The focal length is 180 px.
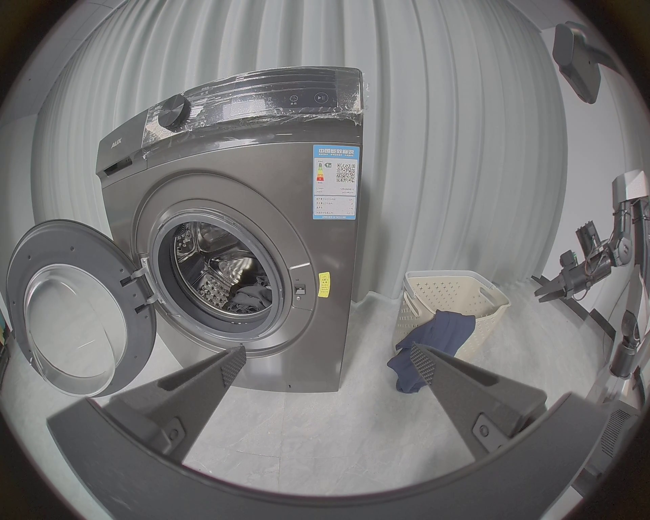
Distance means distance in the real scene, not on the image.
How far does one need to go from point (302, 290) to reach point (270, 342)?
0.18m

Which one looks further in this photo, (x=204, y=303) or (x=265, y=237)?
(x=204, y=303)

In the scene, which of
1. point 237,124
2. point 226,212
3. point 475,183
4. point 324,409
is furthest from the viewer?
point 475,183

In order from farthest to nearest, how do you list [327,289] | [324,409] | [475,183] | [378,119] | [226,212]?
[475,183] > [378,119] > [324,409] > [327,289] > [226,212]

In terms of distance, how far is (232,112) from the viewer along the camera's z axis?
0.19m

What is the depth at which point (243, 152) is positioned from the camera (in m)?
0.22

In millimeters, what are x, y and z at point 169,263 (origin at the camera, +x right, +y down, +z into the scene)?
(-389, 8, 352)

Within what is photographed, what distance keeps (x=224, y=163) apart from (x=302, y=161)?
0.12m

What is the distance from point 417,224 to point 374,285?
17.45 inches

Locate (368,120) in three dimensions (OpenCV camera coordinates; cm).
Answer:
(18.0, -58.3, 60.5)

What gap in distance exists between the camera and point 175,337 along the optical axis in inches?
16.02

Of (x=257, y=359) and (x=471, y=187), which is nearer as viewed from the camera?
(x=257, y=359)

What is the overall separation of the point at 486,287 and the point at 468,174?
0.61m

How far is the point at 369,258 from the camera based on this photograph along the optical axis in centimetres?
89.4

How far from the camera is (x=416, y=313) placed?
0.51 metres

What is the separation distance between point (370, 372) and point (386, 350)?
0.456ft

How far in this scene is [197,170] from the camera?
0.752 feet

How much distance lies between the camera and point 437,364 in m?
0.07

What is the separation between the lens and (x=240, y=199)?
26.1cm

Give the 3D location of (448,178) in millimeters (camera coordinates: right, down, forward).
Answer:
(614, -408, 716)

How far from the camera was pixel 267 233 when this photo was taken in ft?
0.95

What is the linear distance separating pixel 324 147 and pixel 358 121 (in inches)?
2.45
